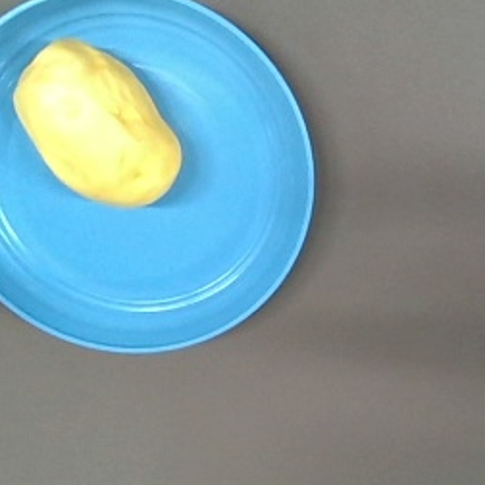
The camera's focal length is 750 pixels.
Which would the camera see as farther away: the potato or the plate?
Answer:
the plate
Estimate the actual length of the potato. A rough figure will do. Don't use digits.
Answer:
three inches
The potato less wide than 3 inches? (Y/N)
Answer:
Y
